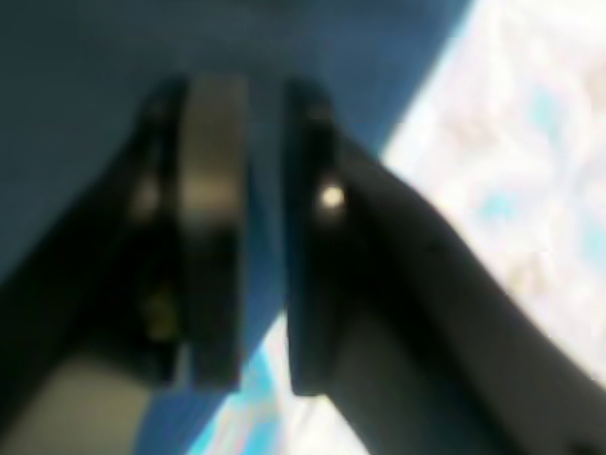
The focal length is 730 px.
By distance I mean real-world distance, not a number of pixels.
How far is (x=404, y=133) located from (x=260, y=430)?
91mm

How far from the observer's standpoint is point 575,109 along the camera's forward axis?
0.217 m

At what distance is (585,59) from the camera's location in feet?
0.714

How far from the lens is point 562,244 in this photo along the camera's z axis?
21.6 centimetres

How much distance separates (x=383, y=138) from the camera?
0.203 m

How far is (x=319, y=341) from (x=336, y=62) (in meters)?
0.111

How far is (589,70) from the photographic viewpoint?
8.57 inches

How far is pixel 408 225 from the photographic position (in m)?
0.084

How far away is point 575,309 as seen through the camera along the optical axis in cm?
21.6

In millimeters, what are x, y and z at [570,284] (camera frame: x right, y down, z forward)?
(75, 16, 216)

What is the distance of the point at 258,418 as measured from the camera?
0.201m

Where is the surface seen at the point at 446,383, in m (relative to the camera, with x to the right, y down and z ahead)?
(0.012, 0.014, 0.067)

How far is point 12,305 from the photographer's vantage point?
7.3 centimetres

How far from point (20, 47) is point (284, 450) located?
12.7 cm

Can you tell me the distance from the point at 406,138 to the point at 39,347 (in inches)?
6.08

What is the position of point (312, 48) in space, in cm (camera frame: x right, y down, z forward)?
(0.2, -4.8, 19.2)
